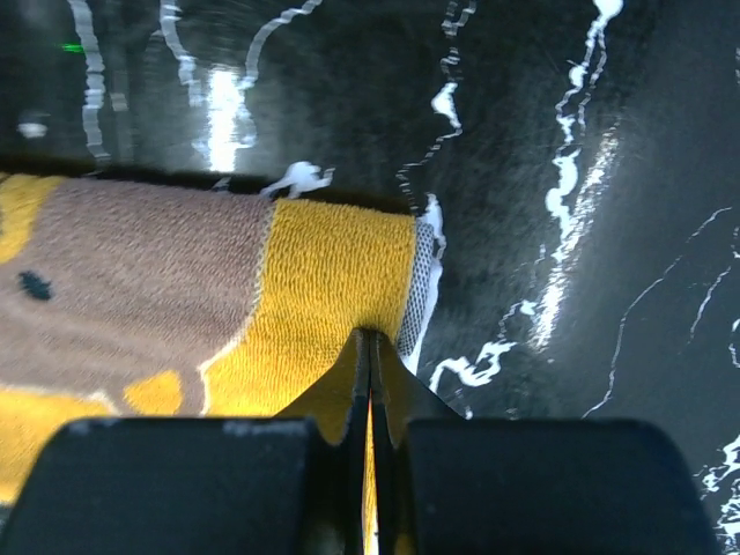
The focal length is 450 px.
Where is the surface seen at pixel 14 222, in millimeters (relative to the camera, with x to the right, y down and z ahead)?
(-102, -17, 126)

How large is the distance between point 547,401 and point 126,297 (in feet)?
0.490

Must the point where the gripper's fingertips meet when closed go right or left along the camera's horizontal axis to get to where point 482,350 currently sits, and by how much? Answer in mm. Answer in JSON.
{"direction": "right", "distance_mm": 40}

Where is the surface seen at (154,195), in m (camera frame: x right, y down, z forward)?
(-0.065, -0.026, 0.133)

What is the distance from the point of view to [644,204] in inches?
5.26

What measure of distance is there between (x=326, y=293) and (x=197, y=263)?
0.039 metres

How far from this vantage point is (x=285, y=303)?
0.136 meters

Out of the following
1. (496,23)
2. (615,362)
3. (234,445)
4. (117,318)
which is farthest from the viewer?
(615,362)

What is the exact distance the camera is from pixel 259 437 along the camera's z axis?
3.4 cm

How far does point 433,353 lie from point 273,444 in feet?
0.437

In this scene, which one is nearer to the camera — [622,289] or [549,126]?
[549,126]

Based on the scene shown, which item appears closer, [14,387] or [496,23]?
[496,23]

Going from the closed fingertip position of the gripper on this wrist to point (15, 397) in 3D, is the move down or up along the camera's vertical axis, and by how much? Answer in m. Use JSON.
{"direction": "down", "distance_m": 0.021}

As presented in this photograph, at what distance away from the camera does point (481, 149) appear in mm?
130

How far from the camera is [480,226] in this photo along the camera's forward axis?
0.460ft

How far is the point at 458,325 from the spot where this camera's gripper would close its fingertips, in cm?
3.2

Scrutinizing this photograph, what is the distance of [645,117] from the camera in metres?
0.123

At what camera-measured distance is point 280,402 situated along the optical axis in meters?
0.152

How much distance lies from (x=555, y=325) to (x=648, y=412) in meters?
0.055

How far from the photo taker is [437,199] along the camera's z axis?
137mm

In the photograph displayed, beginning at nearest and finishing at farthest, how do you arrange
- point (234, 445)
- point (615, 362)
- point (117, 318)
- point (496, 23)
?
point (234, 445) → point (496, 23) → point (117, 318) → point (615, 362)

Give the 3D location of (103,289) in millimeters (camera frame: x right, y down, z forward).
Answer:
(-81, 2, 134)

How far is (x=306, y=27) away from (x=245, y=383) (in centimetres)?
10.8

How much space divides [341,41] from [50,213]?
0.095 meters

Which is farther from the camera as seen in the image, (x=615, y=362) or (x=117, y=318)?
(x=615, y=362)

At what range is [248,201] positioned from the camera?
0.437 ft

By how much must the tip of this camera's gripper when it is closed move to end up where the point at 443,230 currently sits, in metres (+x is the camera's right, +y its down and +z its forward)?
(0.023, -0.036, -0.008)
